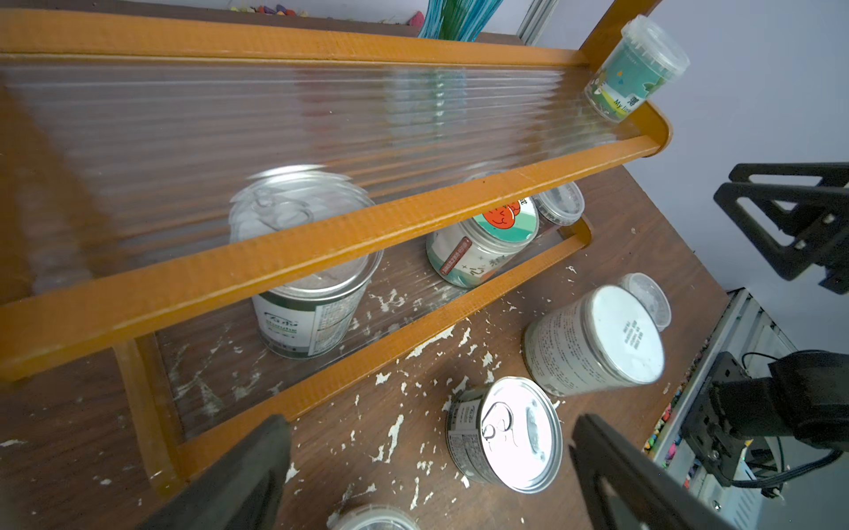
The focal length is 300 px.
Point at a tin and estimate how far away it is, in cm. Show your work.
Location: (505, 435)
Edges: (452, 458), (559, 421)
Size in pixels = √((559 − 452)² + (458 − 421)²) = 113 px
Physical size ≈ 9.2 cm
Depth = focal length × physical size / size in pixels = 300 × 9.2 / 113 = 24.4 cm
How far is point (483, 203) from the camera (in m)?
0.176
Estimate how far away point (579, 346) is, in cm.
26.4
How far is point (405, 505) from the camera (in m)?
0.232
